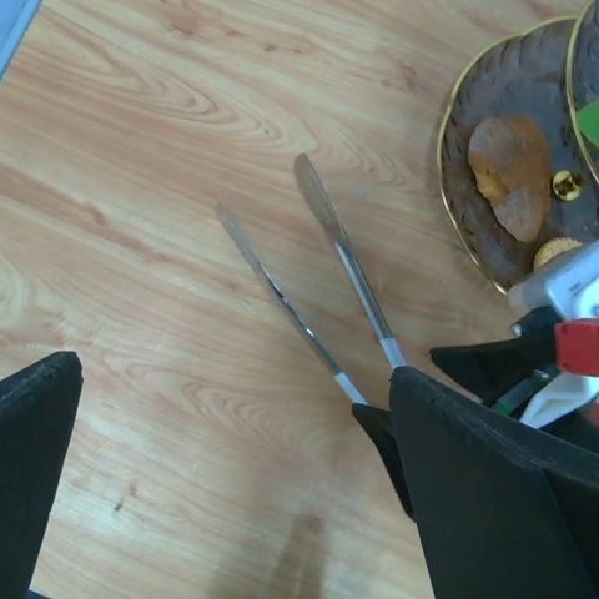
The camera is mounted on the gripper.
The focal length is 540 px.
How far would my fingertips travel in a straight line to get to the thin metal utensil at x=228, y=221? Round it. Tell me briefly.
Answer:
27 cm away.
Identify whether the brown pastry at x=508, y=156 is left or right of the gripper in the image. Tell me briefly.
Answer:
Going by the photo, right.
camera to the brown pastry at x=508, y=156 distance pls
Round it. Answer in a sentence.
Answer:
The brown pastry at x=508, y=156 sits about 40 cm away.
